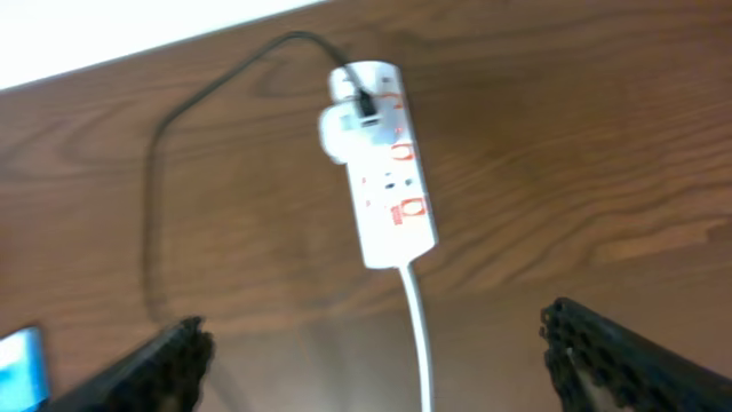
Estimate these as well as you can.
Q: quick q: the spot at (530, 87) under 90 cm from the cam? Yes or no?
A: yes
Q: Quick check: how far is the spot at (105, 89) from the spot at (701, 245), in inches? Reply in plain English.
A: As the crow flies, the spot at (105, 89) to the spot at (701, 245) is 25.3 in.
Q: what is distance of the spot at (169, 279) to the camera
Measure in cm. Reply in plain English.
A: Looking through the camera, the spot at (169, 279) is about 37.9 cm away.
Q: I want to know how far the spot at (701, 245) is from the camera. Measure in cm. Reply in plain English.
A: Looking through the camera, the spot at (701, 245) is about 32.4 cm away.
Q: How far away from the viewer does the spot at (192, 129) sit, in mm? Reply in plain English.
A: The estimated depth of the spot at (192, 129) from the camera is 415 mm.
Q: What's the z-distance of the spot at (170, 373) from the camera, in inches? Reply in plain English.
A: The spot at (170, 373) sits 3.3 in from the camera.
